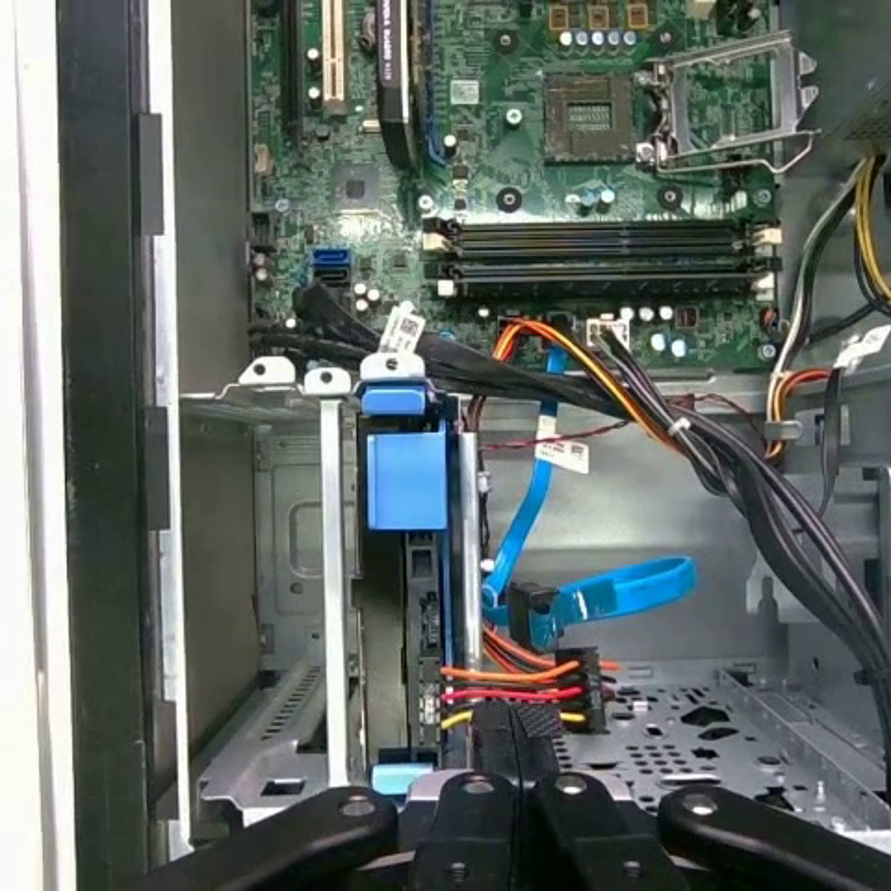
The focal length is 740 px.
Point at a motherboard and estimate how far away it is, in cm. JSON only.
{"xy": [457, 156], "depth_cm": 34.2}
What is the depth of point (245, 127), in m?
0.338
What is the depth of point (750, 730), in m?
0.292
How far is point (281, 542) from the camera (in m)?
0.354
